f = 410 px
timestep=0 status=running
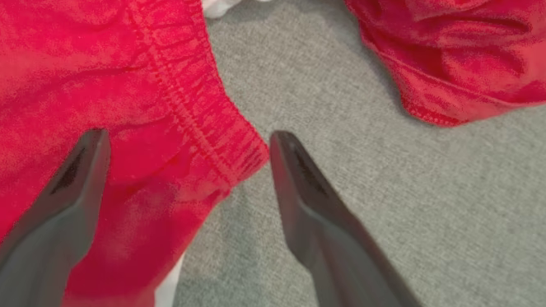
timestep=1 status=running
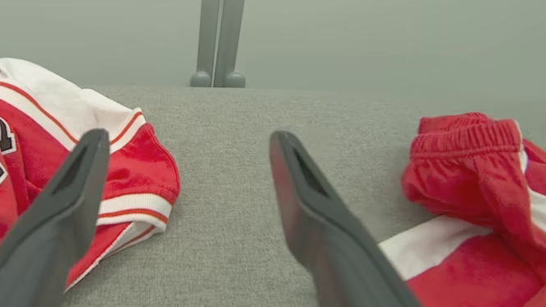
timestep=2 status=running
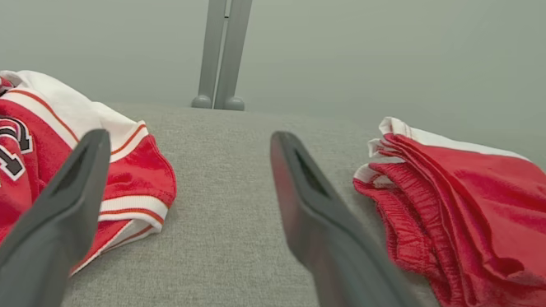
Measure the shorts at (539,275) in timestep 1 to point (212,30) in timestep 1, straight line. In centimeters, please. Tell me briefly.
Just about 60.8 centimeters.
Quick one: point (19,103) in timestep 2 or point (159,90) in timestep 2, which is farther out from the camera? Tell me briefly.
Point (159,90) in timestep 2 is further away.
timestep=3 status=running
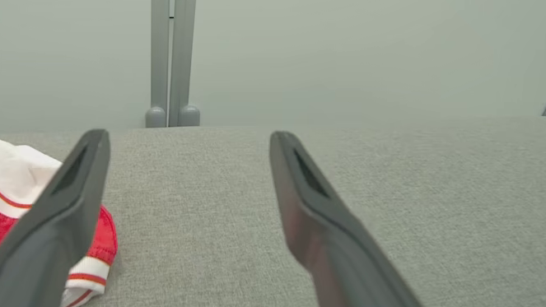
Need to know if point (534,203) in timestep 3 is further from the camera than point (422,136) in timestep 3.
no
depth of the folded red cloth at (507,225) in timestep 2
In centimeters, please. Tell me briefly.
Around 27.2 centimeters.
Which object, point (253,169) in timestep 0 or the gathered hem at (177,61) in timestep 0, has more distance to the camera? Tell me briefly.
Point (253,169) in timestep 0 is further away.
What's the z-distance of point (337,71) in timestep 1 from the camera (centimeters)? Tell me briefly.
Approximately 84.2 centimeters.
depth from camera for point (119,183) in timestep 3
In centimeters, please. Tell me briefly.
32.9 centimeters.
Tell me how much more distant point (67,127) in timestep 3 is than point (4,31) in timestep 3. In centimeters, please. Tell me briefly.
It's 12.9 centimeters farther away.
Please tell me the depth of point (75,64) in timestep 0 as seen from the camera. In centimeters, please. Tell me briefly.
Approximately 9.7 centimeters.
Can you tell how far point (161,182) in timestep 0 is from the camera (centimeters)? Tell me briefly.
Roughly 11.7 centimeters.
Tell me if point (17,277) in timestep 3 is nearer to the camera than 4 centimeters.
no
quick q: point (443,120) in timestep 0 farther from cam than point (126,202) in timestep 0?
yes
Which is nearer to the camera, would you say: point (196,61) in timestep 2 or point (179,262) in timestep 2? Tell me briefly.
Point (179,262) in timestep 2, by the look of it.
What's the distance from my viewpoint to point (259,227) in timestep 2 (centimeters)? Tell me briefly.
Roughly 30.3 centimeters.
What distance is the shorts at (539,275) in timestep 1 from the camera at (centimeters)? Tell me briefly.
Looks like 24.2 centimeters.
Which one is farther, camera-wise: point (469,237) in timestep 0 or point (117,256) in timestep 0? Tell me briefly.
The more distant is point (469,237) in timestep 0.
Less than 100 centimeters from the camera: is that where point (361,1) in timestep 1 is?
yes
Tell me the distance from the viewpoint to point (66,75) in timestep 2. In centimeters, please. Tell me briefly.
That's 69.5 centimeters.
